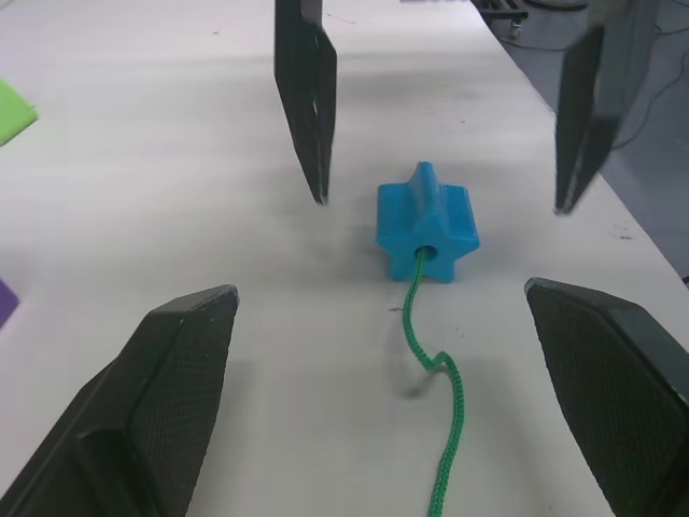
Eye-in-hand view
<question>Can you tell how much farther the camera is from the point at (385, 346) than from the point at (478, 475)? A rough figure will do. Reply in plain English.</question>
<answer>1 in.</answer>
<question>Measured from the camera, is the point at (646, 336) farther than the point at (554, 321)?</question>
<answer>no</answer>
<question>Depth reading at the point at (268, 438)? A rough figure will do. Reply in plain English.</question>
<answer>Maybe 4 in.</answer>
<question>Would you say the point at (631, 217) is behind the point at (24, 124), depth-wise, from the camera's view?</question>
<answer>no</answer>
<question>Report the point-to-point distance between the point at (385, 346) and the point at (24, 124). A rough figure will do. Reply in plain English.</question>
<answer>I get 9 in.</answer>
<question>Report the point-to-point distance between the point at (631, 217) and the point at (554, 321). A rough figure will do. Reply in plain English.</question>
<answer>About 5 in apart.</answer>
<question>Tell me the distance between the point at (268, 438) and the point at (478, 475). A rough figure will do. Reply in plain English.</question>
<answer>About 2 in, straight-line.</answer>
